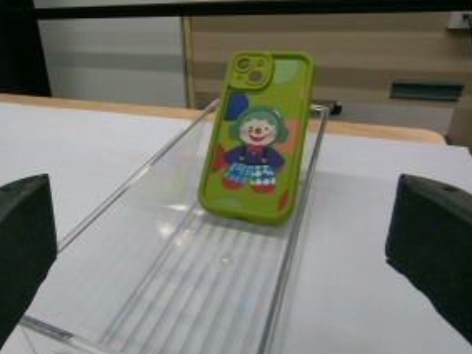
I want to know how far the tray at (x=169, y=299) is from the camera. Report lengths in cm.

About 22.2 centimetres.

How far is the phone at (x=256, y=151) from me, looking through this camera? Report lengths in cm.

About 29.1 centimetres.

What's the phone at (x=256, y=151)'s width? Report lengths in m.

About 0.075 metres.

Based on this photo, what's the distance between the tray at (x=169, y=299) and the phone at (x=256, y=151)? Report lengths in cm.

About 13.4 centimetres.

